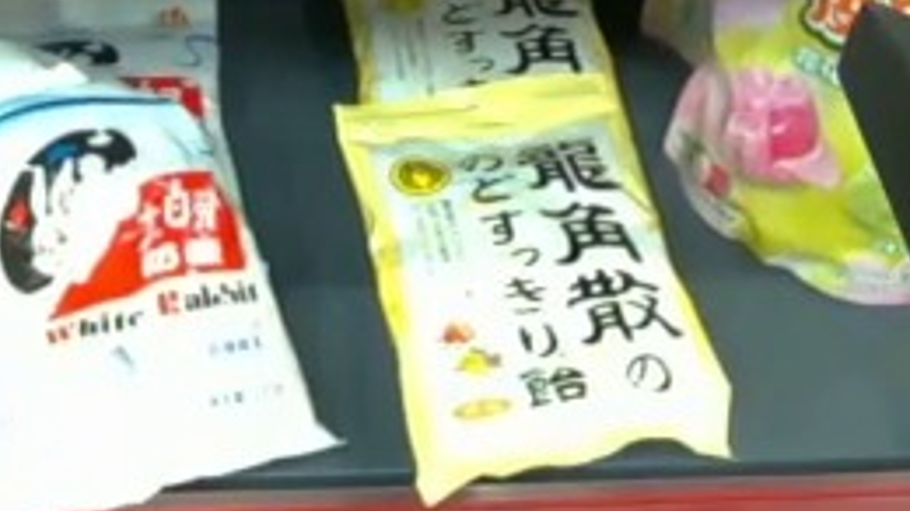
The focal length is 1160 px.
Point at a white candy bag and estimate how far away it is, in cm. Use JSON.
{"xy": [127, 351], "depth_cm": 41.8}
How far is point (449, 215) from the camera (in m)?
0.487
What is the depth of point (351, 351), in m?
0.467
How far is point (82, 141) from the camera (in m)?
0.456
